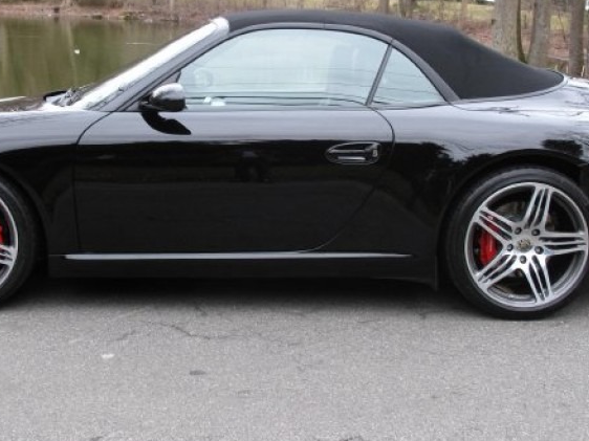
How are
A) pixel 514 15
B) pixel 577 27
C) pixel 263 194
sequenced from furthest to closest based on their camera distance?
pixel 577 27 > pixel 514 15 > pixel 263 194

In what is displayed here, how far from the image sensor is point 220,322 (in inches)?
164

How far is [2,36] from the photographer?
35.9 m

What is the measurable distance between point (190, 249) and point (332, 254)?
67 cm

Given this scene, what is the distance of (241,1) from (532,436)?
5195cm

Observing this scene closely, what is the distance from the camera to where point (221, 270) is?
424cm

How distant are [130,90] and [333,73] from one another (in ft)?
3.25

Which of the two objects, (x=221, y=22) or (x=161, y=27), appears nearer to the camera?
(x=221, y=22)

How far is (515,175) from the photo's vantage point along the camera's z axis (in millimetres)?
4237

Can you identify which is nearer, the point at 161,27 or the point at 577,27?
the point at 577,27

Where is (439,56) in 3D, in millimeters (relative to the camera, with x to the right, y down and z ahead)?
(719, -817, 4412)

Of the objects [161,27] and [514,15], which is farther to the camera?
[161,27]

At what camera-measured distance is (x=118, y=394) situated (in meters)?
3.40

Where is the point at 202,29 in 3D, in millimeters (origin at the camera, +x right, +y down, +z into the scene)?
(-463, -962, 4431)

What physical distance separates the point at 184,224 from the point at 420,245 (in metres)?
1.11

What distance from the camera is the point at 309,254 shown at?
4.23 meters

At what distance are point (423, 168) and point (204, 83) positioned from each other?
1120mm

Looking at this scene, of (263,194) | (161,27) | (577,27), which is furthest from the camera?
(161,27)

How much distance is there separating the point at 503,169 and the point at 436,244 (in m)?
0.48

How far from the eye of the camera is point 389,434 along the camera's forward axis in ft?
10.4

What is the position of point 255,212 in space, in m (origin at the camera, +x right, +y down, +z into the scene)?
(-0.18, -0.04, 4.16)

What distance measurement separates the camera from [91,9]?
53.4 metres

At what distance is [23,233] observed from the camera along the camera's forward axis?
4.14 metres
